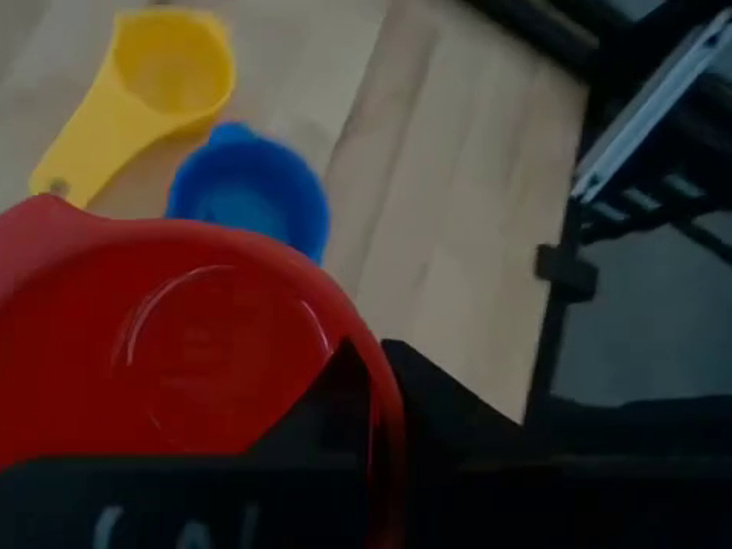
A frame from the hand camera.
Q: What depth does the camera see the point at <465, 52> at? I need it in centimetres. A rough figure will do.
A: 40 cm
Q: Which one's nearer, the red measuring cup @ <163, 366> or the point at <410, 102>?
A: the red measuring cup @ <163, 366>
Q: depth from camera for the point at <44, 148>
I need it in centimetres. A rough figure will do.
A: 26 cm
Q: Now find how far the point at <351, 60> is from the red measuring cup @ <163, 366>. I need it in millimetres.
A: 296 mm
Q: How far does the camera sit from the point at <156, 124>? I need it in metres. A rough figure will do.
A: 0.25 m
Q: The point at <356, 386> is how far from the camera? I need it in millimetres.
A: 80 mm
